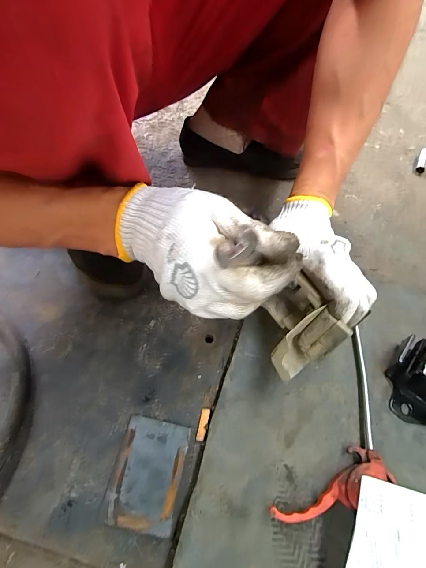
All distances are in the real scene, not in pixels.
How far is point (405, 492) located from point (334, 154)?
1.176 ft

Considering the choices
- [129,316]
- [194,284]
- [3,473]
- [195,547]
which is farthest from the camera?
[129,316]

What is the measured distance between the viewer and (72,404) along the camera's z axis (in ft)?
1.10

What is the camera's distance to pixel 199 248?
20.2 centimetres

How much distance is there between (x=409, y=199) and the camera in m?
0.56

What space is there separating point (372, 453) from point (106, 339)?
0.34 m

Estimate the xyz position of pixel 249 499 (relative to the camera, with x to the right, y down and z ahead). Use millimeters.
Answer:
(37, 214, 281)

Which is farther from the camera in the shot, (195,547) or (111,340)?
(111,340)

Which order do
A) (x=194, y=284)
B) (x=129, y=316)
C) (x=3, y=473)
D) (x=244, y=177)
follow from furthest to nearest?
(x=244, y=177) > (x=129, y=316) > (x=3, y=473) > (x=194, y=284)

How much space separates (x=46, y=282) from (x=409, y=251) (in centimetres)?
59.3

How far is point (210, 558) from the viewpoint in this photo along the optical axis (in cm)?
25.6

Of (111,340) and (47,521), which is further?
(111,340)

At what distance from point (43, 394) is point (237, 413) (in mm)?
229

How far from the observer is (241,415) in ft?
1.06

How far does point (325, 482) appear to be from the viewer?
11.56 inches

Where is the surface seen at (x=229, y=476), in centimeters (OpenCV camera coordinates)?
(1.7, 19.8, 29.1)

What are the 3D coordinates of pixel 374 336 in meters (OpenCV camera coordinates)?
(0.219, 0.072, 0.385)

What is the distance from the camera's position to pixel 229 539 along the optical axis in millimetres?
265

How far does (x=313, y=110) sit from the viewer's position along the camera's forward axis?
0.32 meters

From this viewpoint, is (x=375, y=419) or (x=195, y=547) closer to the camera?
(x=195, y=547)

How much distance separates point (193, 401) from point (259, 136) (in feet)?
1.43

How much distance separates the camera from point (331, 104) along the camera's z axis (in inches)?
12.01

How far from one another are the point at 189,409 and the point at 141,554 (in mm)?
134
